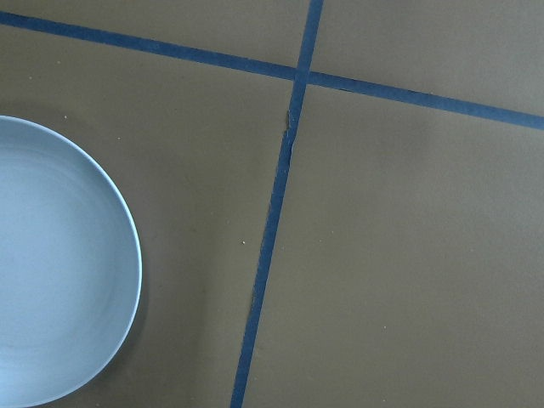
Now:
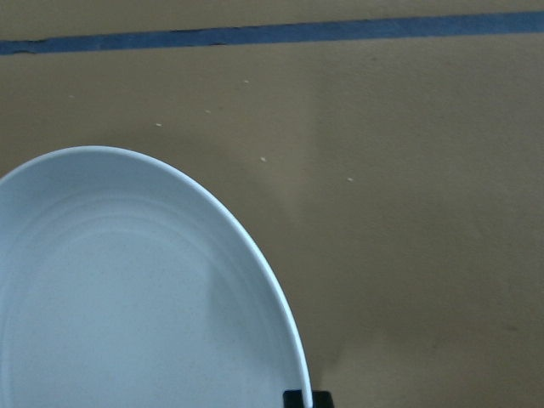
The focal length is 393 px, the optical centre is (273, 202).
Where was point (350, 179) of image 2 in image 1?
[119, 137]
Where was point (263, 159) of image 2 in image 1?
[65, 115]
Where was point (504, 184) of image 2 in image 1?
[202, 153]
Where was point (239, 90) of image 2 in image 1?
[53, 66]
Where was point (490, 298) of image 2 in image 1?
[186, 214]
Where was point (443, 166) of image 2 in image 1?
[172, 137]
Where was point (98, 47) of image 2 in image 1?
out of view
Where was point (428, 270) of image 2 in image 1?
[156, 196]
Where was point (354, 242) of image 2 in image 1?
[116, 175]
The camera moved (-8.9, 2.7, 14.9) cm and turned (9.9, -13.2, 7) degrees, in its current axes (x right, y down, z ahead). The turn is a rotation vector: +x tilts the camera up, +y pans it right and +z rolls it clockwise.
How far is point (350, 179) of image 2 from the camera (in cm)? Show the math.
Same point in image 1: (119, 137)
Lens distortion: small
Corrected for the turn = (119, 137) rotated by (-9.9, 13.2, -7) degrees = (215, 220)
Disparity in x = 215 − 350 = -135 px
Pixels from centre = 215 − 273 = -58 px
Depth = (focal length × move right − pixels from centre × move ahead) ÷ disparity = (393 × (-8.9) − (-58) × 14.9) ÷ (-135) = (-3497.7 − (-864.2)) ÷ (-135) = -2633.5 ÷ (-135) = 19.5 cm
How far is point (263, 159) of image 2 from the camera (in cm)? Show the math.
Same point in image 1: (65, 115)
Lens distortion: small
Corrected for the turn = (65, 115) rotated by (-9.9, 13.2, -7) degrees = (168, 207)
Disparity in x = 168 − 263 = -95 px
Pixels from centre = 168 − 273 = -105 px
Depth = (focal length × move right − pixels from centre × move ahead) ÷ disparity = (393 × (-8.9) − (-105) × 14.9) ÷ (-95) = (-3497.7 − (-1564.5)) ÷ (-95) = -1933.2 ÷ (-95) = 20.3 cm
